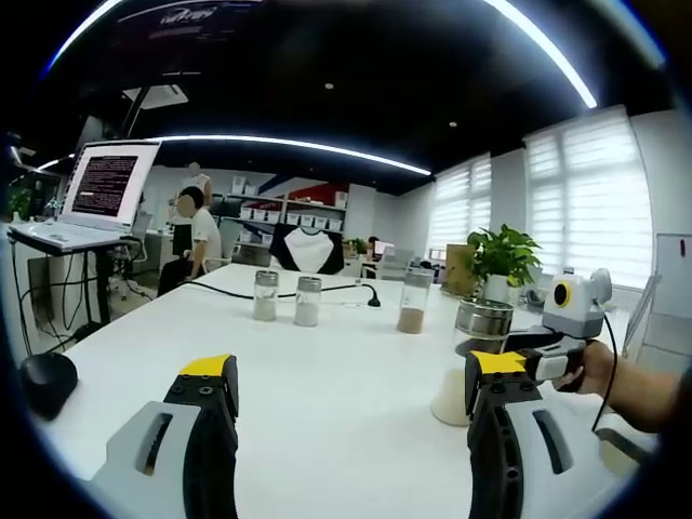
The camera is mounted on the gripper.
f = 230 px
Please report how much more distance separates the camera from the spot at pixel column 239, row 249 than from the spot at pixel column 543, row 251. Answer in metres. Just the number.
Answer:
2.65
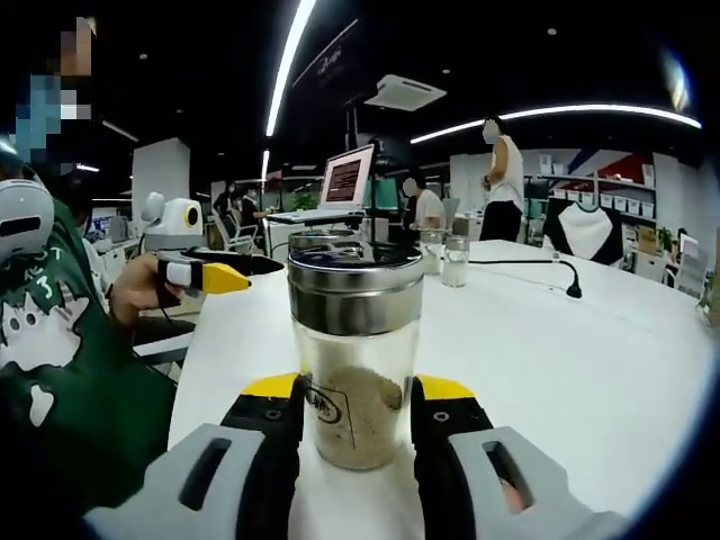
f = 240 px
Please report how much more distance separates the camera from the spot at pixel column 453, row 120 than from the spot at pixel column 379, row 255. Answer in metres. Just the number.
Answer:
3.41
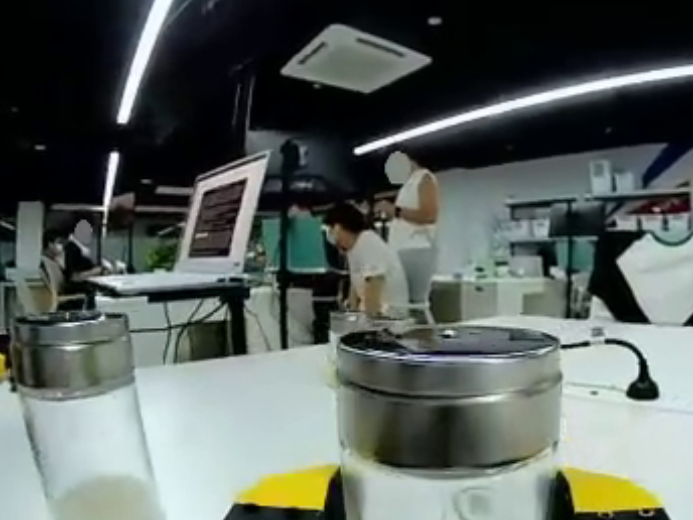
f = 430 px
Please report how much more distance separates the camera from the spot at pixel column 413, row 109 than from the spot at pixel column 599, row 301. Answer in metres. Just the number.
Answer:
3.39
